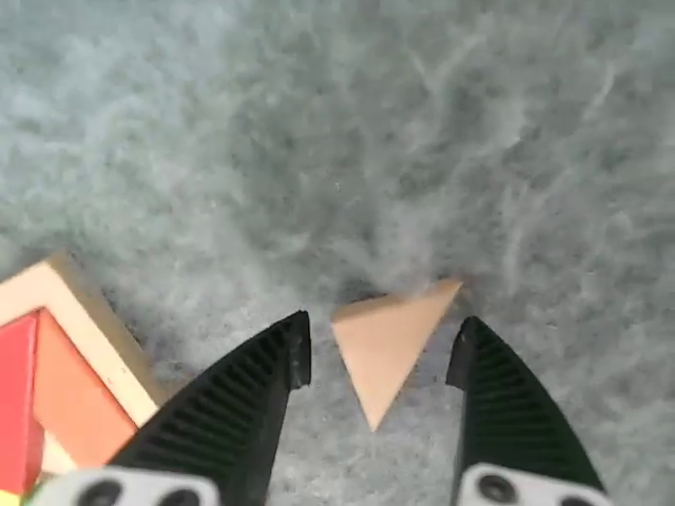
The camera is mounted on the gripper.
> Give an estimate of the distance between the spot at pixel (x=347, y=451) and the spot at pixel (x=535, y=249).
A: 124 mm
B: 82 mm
B: 82 mm
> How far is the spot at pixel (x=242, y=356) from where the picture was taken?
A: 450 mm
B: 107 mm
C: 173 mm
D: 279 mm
B: 107 mm
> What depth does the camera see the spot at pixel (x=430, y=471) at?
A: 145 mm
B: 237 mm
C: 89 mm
A: 145 mm
